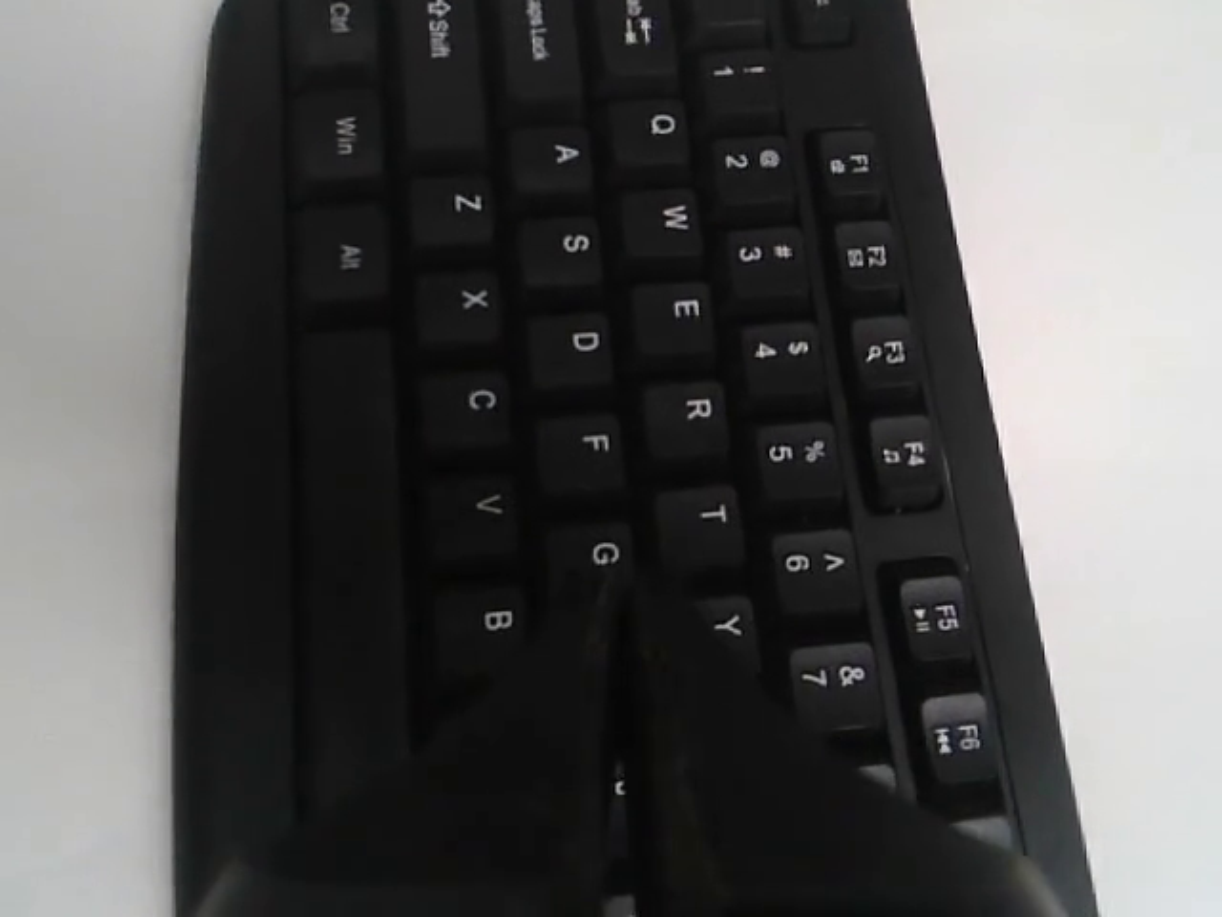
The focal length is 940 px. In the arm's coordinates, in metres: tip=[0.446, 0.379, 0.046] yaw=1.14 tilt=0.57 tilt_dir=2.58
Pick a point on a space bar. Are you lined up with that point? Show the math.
Space bar: at (350, 553)
Going straight down, the gripper lands at: (597, 669)
Gap right in the picture ≈ -0.041 m
Gap up in the picture ≈ 0.019 m
Picture right, in the arm's axes = (cos(yaw), sin(yaw)) = (cos(1.14), sin(1.14)) = (0.418, 0.909)
Picture up, in the arm's axes = (-sin(yaw), cos(yaw)) = (-0.909, 0.418)
Move = gap right * picture right + gap up * picture up = -0.041 * (0.418, 0.909) + 0.019 * (-0.909, 0.418) = (-0.034, -0.029) m
Target = tip + move = (0.446, 0.379) + (-0.034, -0.029) = (0.412, 0.350) m
Distance to move = sqrt((-0.034)^2 + (-0.029)^2) = 0.045 m
Lined up (within 0.02 m)? 0.045 >= 0.02, so no
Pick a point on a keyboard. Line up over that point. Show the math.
Keyboard: at (575, 285)
Going straight down, the gripper lands at: (597, 669)
Gap right in the picture ≈ -0.005 m
Gap up in the picture ≈ 0.067 m
Picture right, in the arm's axes = (cos(yaw), sin(yaw)) = (cos(1.14), sin(1.14)) = (0.418, 0.909)
Picture up, in the arm's axes = (-sin(yaw), cos(yaw)) = (-0.909, 0.418)
Move = gap right * picture right + gap up * picture up = -0.005 * (0.418, 0.909) + 0.067 * (-0.909, 0.418) = (-0.063, 0.023) m
Target = tip + move = (0.446, 0.379) + (-0.063, 0.023) = (0.383, 0.402) m
Distance to move = sqrt((-0.063)^2 + 0.023^2) = 0.067 m
Lined up before the move (within 0.02 m)? 0.067 >= 0.02, so no
